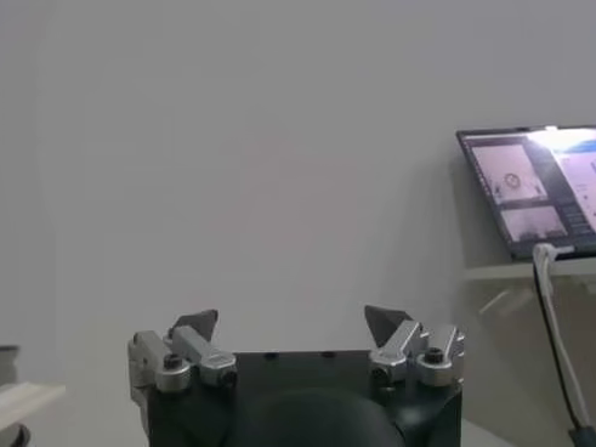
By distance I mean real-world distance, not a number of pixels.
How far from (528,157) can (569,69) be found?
261 mm

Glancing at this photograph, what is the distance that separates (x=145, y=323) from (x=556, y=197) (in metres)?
0.701

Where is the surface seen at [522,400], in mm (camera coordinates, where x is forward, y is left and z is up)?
(603, -336, -264)

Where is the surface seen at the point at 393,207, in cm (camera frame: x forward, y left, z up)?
(69.3, -16.3, 2.8)

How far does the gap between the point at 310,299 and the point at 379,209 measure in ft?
0.632

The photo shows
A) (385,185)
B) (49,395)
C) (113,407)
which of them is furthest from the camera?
(385,185)

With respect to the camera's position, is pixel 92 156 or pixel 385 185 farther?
pixel 385 185

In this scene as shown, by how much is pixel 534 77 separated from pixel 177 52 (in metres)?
0.675

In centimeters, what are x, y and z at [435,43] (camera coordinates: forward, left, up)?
(75.5, -25.4, 33.4)

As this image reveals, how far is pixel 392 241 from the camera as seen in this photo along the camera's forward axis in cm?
68.5

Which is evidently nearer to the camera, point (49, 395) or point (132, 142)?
point (49, 395)

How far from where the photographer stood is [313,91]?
2.257 feet

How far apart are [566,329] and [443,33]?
551 millimetres

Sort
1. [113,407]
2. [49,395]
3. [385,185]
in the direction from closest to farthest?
[49,395] → [113,407] → [385,185]

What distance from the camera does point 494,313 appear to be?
2.062 feet

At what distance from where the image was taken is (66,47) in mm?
625

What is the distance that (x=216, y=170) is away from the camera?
64.6cm

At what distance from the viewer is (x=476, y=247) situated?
71.7 cm

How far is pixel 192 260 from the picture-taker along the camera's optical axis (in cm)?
62.4

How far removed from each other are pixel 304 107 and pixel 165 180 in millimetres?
260

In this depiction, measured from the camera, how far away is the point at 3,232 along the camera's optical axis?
22.74 inches

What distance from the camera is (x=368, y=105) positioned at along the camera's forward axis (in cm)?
70.7

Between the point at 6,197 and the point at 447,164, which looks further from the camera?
the point at 447,164
